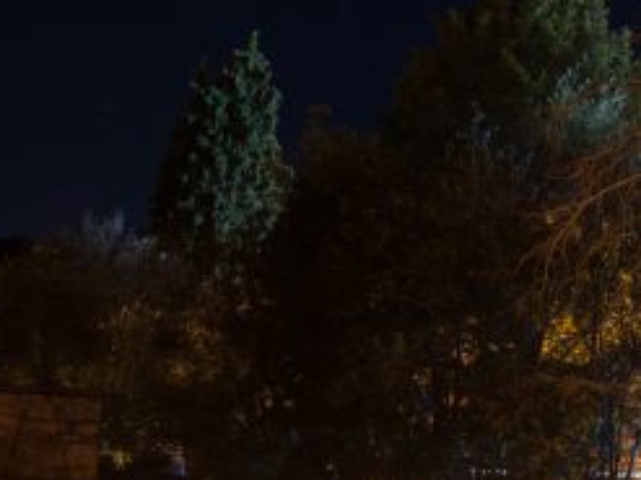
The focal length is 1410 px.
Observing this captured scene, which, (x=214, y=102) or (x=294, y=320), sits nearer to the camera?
(x=294, y=320)

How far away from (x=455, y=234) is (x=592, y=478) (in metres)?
3.56

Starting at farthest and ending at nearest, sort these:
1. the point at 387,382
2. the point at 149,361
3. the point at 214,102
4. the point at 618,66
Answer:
the point at 214,102 → the point at 618,66 → the point at 149,361 → the point at 387,382

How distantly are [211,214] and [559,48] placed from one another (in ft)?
30.7

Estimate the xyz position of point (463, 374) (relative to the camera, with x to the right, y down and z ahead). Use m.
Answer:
(1.62, 1.53, 15.99)

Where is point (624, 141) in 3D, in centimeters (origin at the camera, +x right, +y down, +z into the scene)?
(267, -87, 1230)

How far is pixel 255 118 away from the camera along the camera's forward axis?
29.9 m

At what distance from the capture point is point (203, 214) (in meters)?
29.0

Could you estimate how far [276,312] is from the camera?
678 inches

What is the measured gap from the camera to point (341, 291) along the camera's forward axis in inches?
638

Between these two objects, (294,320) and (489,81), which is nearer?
(294,320)

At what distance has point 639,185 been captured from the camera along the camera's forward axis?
1428 centimetres

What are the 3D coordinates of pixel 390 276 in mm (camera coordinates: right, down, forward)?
(788, 406, 15836)

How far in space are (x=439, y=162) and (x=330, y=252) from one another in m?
1.78

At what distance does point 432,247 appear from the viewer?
15619 millimetres

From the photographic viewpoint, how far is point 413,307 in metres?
16.0

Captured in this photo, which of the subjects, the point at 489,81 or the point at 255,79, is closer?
the point at 489,81

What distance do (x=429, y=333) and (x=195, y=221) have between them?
44.8ft

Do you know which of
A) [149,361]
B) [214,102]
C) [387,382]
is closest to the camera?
[387,382]

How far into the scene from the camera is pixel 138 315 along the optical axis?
2023 centimetres

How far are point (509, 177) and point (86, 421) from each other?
18.6ft

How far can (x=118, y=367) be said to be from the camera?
1943cm

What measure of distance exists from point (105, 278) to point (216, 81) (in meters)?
6.25
